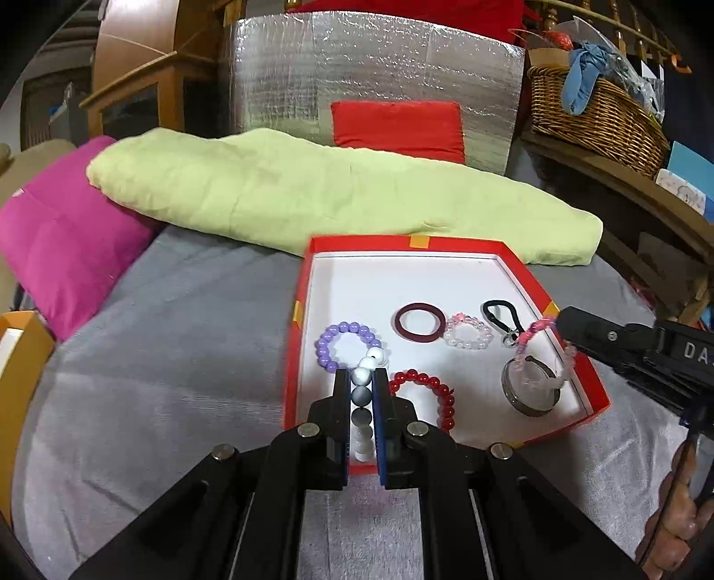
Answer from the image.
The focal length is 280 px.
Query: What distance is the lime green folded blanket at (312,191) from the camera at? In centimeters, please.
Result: 32.1 cm
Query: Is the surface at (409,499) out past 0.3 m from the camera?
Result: Nope
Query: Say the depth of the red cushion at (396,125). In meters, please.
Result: 0.680 m
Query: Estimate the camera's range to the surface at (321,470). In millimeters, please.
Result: 71 mm
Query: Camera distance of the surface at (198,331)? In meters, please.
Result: 0.237 m
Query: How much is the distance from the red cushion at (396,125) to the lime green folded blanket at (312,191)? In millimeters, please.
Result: 562 mm
